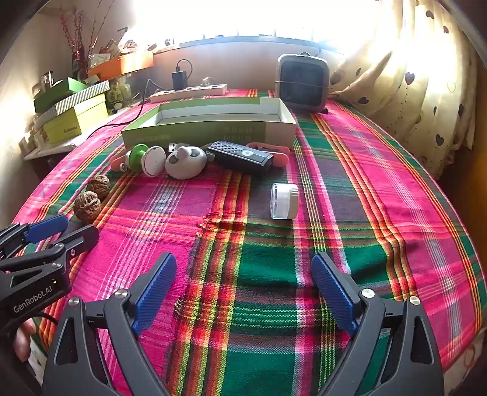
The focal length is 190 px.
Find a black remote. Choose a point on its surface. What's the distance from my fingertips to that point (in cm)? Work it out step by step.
Where the fingertips would meet: at (243, 256), depth: about 12.9 cm
Black remote: at (240, 157), depth: about 17.5 cm
Forward = object depth - fingertip depth = 17.5 - 12.9 = 4.6 cm
Right of the fingertips: about -0.2 cm
Down from the fingertips: about -8.1 cm
Total distance = sqrt(forward^2 + right^2 + down^2) = sqrt(4.6^2 + (-0.2)^2 + (-8.1)^2) = 9.3 cm
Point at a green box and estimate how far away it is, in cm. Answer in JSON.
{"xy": [210, 134], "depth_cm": 21.8}
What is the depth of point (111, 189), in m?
0.178
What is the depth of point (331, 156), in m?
0.222
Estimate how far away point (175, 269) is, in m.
0.111
